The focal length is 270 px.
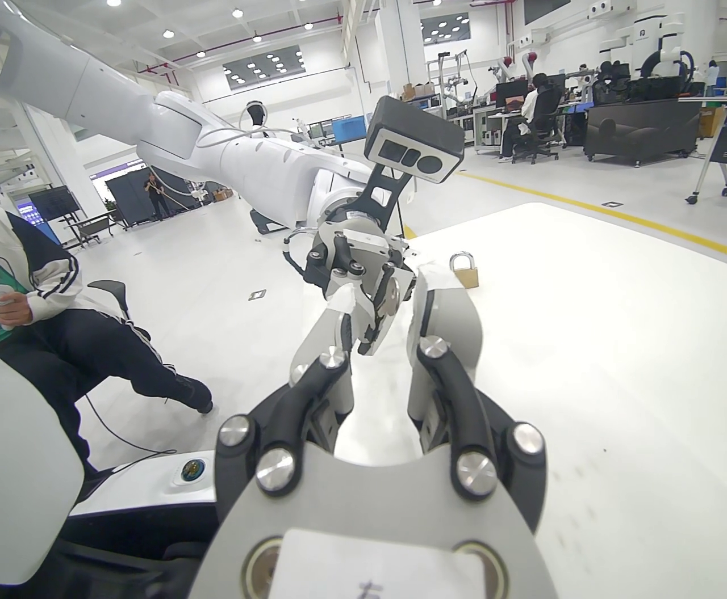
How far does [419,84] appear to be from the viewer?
5162 mm

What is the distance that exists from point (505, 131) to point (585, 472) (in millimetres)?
5286

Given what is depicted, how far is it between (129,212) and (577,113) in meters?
7.780

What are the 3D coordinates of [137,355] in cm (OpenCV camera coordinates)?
(-67.8, 19.6, 75.4)

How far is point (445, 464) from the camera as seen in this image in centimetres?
6.2

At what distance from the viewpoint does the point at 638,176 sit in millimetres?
2710

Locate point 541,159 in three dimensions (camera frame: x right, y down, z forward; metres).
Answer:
(2.663, -1.991, 4.040)

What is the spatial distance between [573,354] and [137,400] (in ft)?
5.689

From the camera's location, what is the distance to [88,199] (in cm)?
453.4

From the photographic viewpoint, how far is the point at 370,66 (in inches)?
216.60

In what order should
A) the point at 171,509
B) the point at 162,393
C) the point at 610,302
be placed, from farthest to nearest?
the point at 162,393, the point at 171,509, the point at 610,302

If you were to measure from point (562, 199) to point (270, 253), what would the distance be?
2909 millimetres

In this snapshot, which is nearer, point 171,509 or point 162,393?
point 171,509

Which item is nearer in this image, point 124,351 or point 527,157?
point 124,351

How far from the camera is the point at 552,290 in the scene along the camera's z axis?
375 mm

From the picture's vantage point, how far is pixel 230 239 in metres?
3.384

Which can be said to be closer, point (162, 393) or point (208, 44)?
point (162, 393)

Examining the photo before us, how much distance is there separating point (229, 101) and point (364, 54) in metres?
3.004

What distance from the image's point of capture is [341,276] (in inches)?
7.96

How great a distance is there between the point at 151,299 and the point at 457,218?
2909 millimetres

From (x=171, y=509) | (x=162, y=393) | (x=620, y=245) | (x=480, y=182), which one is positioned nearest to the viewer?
(x=620, y=245)

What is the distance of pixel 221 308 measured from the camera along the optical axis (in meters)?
1.942

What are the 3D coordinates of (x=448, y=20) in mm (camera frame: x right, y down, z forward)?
(1667, -5584, 5257)
